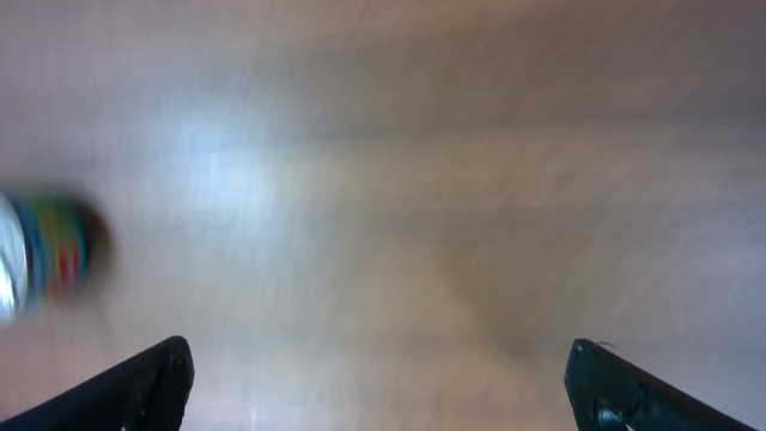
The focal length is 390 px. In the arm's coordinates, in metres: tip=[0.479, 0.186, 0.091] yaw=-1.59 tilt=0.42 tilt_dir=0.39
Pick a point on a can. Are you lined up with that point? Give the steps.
Can: at (43, 253)
Spot straight below the gripper: (415, 276)
Gap right in the image ≈ -0.195 m
Gap up in the image ≈ 0.008 m
Image right, in the arm's axes = (cos(yaw), sin(yaw)) = (cos(-1.59), sin(-1.59)) = (-0.019, -1.000)
Image up, in the arm's axes = (-sin(yaw), cos(yaw)) = (1.000, -0.019)
Move = gap right · image right + gap up · image up = -0.195 · (-0.019, -1.000) + 0.008 · (1.000, -0.019) = (0.012, 0.195) m
New position = tip + move = (0.479, 0.186) + (0.012, 0.195) = (0.491, 0.381) m
Length of the move = √(0.012² + 0.195²) = 0.195 m
Lined up (within 0.02 m)? 0.195 ≥ 0.02, so no
